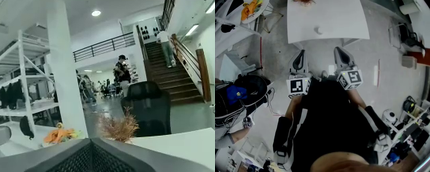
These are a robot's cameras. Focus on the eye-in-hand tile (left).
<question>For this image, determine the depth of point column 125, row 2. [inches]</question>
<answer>That's 220.7 inches.</answer>
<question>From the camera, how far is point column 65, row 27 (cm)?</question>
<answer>Depth: 154.4 centimetres.</answer>
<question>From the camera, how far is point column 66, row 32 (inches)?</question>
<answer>It's about 61.7 inches away.</answer>
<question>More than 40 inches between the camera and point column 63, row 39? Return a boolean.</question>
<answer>True</answer>
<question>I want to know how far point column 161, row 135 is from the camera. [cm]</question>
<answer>Close to 110.8 centimetres.</answer>
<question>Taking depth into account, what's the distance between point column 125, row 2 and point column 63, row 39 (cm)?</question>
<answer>Looks like 588.5 centimetres.</answer>
